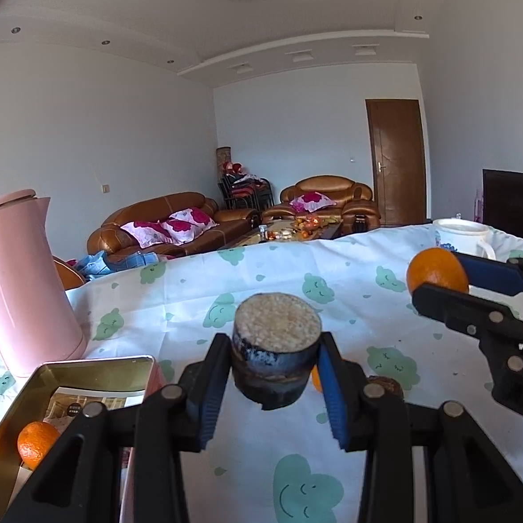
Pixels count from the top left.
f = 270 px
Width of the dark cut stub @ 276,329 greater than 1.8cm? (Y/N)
Y
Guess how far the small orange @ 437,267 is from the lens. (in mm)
Roughly 125mm.
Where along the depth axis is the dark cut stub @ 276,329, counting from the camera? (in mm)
About 105mm from the camera.
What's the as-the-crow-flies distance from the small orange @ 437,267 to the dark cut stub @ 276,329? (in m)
About 0.091m.
